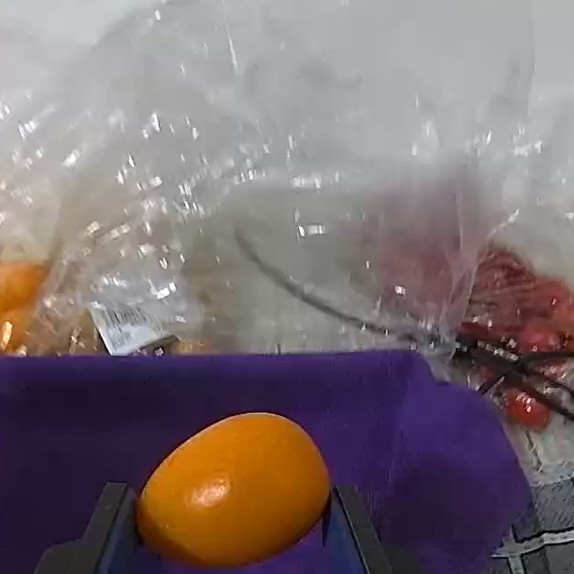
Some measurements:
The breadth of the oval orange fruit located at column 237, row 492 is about 4 cm.
